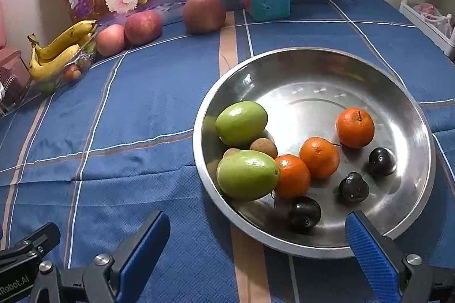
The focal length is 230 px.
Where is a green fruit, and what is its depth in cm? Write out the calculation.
Position in the image: (247, 175)
Edges: (248, 150), (248, 200)
Span in the image = 200 - 150 = 50 px
Actual span ≈ 3.5 cm
Depth = focal length × actual span / span in the image = 230 × 3.5 / 50 = 16.1 cm
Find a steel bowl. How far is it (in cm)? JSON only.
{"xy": [302, 87], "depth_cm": 25.7}
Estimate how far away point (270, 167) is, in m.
0.149
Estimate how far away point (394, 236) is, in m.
0.132
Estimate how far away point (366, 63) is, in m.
0.230
